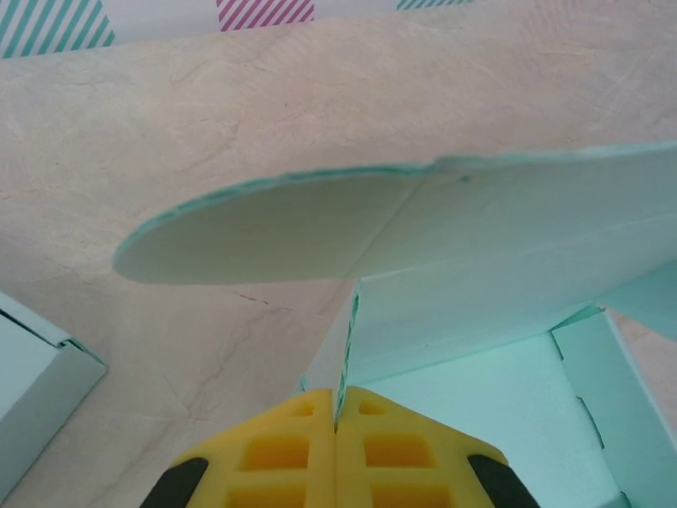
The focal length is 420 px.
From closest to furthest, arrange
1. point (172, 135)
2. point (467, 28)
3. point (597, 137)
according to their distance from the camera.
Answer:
point (172, 135), point (597, 137), point (467, 28)

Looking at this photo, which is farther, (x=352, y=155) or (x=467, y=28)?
(x=467, y=28)

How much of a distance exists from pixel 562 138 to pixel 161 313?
0.32m

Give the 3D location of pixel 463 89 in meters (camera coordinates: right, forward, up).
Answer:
(0.110, 0.347, 0.139)

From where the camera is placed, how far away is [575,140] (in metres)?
0.33

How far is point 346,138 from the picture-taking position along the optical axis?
309mm

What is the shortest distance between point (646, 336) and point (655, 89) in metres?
0.25

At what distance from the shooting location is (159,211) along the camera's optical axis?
10.42 inches

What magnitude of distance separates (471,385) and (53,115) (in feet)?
1.10

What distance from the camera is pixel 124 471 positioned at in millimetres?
191

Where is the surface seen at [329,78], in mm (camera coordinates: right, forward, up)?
(-2, 341, 145)

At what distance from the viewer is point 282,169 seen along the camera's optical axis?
0.29 meters

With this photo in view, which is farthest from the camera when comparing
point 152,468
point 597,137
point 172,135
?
point 597,137

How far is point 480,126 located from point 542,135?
4.9 centimetres

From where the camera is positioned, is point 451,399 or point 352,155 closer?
point 451,399

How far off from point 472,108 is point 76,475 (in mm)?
351

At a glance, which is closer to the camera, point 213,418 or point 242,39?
point 213,418

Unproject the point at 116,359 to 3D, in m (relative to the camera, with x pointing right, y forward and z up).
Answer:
(-0.113, 0.216, -0.055)

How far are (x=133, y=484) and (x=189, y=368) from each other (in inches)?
2.21

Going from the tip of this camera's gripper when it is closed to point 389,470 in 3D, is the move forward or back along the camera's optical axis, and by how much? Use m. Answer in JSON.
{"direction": "back", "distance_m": 0.033}

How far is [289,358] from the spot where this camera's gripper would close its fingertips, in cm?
13.5

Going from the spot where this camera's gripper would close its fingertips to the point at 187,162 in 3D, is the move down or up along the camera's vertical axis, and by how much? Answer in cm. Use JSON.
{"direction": "up", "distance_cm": 9.9}

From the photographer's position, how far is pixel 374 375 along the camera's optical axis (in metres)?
0.20

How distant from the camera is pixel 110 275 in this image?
24.0cm

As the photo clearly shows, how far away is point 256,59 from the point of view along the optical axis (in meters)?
0.35

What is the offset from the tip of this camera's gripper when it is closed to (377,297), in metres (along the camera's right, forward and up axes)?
(0.010, 0.012, 0.024)

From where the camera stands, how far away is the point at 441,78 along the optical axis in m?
0.35
